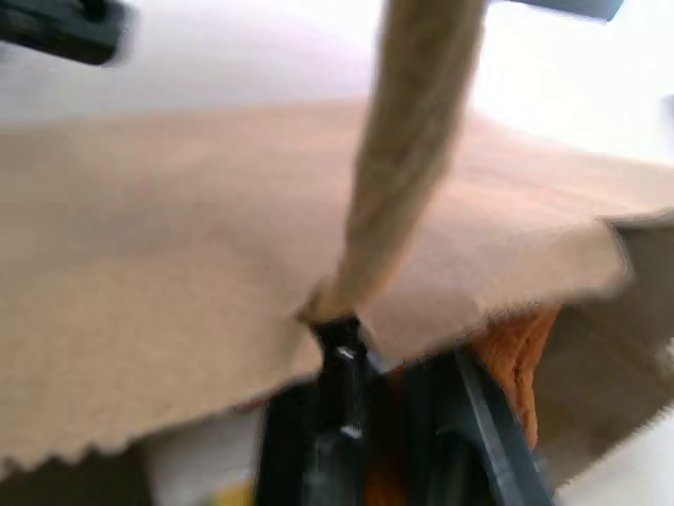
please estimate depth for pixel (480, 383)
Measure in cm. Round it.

Approximately 6 cm.

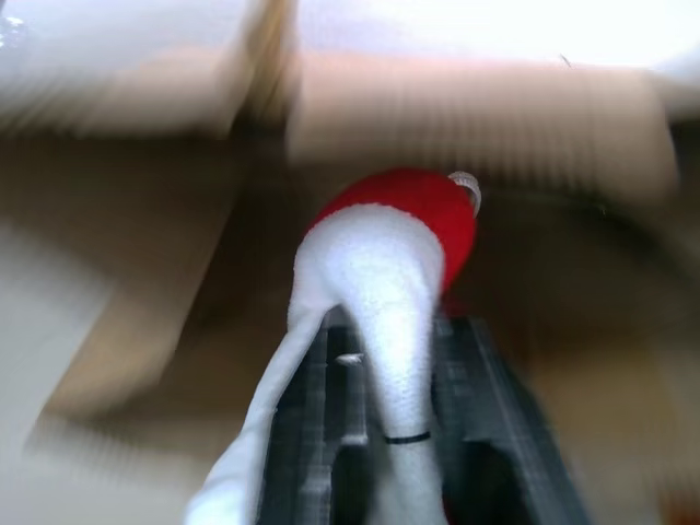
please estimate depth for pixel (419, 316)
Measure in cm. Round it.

Approximately 7 cm.

